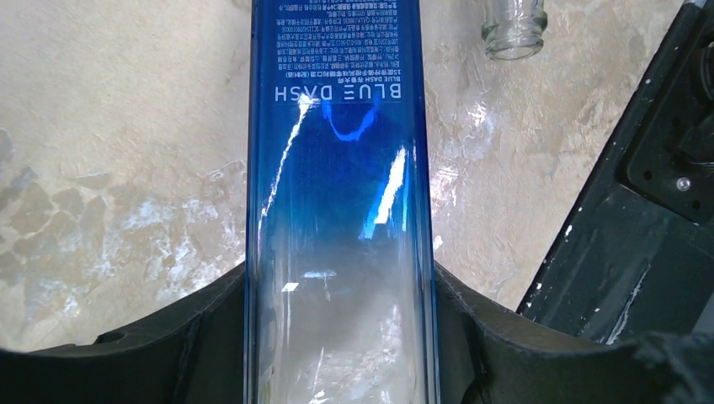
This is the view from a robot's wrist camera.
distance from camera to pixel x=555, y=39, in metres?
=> 0.240 metres from the camera.
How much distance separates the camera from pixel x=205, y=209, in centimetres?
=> Pixel x=205, y=209 sits about 22.3 centimetres away.
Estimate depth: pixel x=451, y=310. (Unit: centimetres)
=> Its depth is about 9.8 centimetres.
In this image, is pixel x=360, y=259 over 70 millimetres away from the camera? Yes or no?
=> Yes
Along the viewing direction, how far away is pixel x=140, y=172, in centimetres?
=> About 21.8 centimetres.
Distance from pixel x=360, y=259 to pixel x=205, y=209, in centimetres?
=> Roughly 14.7 centimetres in a straight line.
